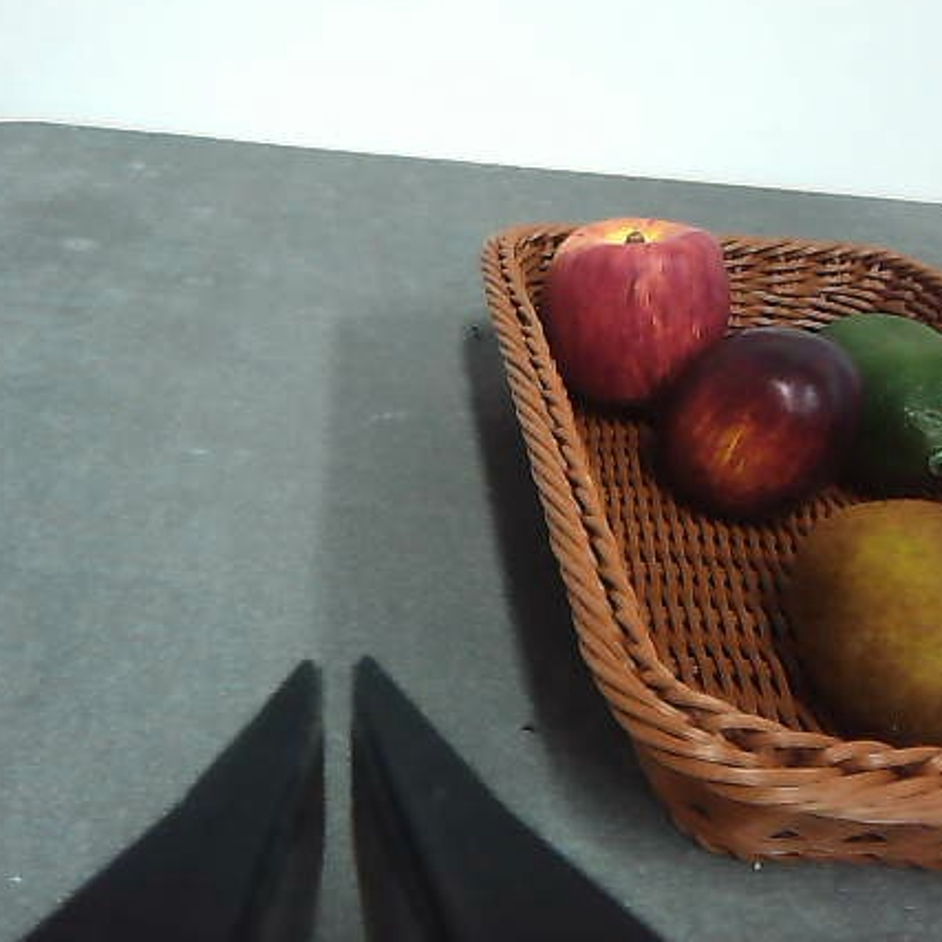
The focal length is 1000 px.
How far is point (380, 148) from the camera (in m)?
0.709
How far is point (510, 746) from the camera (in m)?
0.266
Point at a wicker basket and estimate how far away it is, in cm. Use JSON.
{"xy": [671, 590], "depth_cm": 31.2}
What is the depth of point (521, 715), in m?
0.275
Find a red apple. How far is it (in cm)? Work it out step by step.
Location: (638, 287)
Edge pixels: (635, 219), (635, 404)
Apparent size = 404 - 219 = 185 px
True size ~ 7.1 cm
Distance from the camera = focal length * true size / apparent size = 1000 * 7.1 / 185 = 38.4 cm
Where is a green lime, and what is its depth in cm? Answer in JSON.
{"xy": [923, 426], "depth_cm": 33.4}
